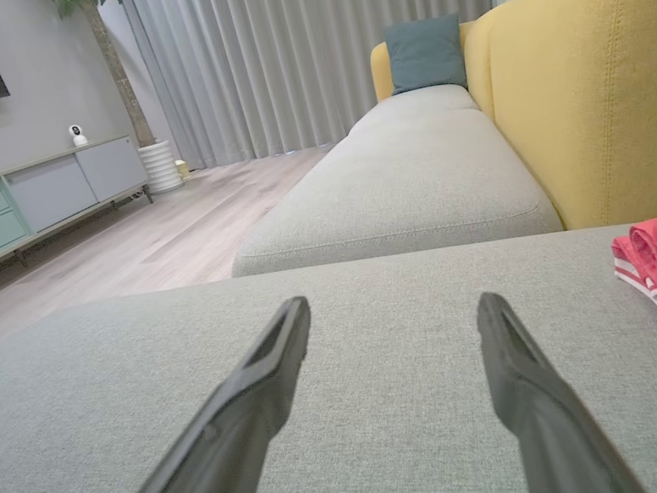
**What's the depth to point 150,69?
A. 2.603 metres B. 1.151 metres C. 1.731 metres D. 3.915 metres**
D

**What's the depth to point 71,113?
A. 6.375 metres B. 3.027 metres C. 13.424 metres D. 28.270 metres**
B

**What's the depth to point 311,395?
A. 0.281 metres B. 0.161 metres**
A

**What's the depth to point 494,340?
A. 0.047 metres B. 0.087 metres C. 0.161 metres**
B

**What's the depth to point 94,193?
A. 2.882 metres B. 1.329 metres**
A

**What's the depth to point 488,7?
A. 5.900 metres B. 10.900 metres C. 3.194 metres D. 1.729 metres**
C

